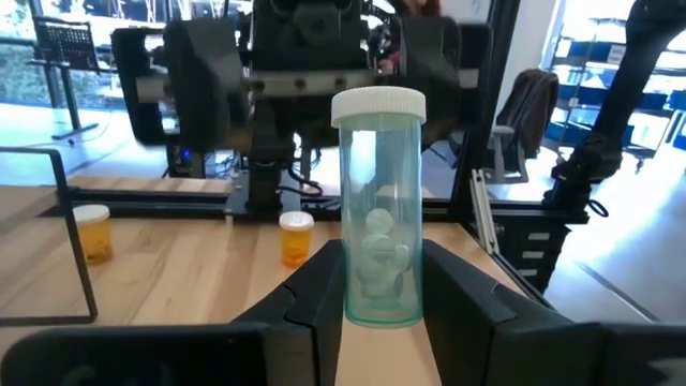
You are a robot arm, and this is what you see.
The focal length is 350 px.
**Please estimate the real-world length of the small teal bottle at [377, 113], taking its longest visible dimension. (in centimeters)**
About 6.5 cm.

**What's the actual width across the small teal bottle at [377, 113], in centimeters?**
About 2.2 cm.

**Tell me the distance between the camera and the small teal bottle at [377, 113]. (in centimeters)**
About 9.4 cm.

